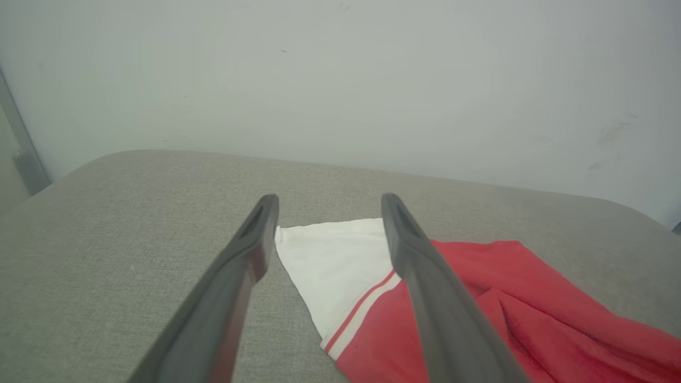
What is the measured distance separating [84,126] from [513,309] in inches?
33.64

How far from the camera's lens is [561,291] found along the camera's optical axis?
0.787 feet

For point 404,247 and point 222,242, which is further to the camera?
point 222,242

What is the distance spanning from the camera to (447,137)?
24.56 inches

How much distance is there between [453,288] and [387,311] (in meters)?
0.163

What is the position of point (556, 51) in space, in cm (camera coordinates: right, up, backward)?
(46.8, 28.2, -53.1)

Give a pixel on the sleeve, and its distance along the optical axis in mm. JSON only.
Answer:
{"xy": [329, 260], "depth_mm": 265}

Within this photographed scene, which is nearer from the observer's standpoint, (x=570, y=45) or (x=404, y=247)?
(x=404, y=247)

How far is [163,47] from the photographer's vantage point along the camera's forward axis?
504 mm

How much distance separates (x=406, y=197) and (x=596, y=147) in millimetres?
635

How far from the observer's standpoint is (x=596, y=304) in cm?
22.6

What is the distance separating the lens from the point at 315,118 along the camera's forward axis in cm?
58.9

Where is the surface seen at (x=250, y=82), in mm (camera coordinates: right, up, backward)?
(-183, 213, -544)

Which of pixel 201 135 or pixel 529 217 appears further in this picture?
pixel 201 135

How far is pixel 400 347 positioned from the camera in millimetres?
191

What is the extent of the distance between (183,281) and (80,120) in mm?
613

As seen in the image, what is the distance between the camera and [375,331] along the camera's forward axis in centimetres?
19.7

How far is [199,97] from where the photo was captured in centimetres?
55.7
